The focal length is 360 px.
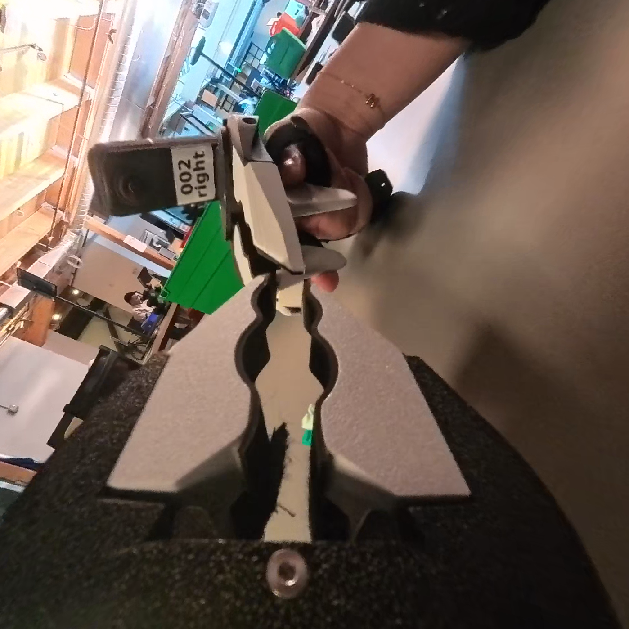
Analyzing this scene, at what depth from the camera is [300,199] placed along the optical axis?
0.577ft

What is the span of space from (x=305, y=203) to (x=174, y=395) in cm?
12.0

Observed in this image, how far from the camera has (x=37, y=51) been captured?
417.1cm

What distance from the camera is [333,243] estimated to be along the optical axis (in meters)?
0.316

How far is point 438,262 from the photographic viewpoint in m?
0.183

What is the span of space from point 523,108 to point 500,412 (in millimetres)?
150

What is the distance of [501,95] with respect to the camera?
0.206m

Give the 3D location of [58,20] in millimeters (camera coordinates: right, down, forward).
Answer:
(-3243, -3696, 4384)

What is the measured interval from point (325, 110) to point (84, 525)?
0.867 ft

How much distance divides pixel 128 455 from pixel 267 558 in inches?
1.33

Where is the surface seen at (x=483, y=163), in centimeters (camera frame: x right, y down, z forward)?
(8.3, -7.5, 19.1)

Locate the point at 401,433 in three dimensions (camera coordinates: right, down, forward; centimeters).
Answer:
(1.7, 2.5, 7.6)

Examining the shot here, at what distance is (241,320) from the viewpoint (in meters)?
0.106

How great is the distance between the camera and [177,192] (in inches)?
9.89

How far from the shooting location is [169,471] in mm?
64

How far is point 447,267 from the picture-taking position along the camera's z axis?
176mm
